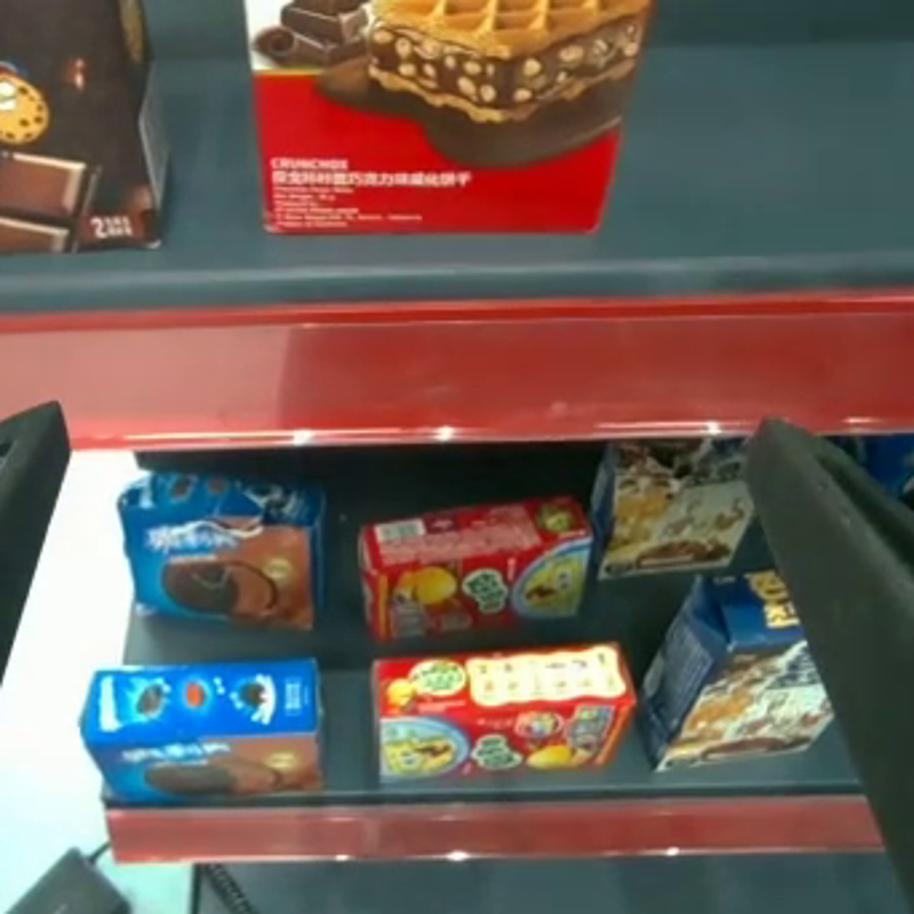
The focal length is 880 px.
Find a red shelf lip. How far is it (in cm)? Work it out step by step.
Position in the image: (447, 362)
Opposite edges: (462, 302), (465, 441)
Span in pixels = √((465 − 462)² + (441 − 302)²) = 139 px
Actual span ≈ 3.7 cm
Distance = focal length × actual span / span in pixels = 880 × 3.7 / 139 = 23.4 cm
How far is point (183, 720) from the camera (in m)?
0.446
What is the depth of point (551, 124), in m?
0.202
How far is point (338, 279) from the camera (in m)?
0.214
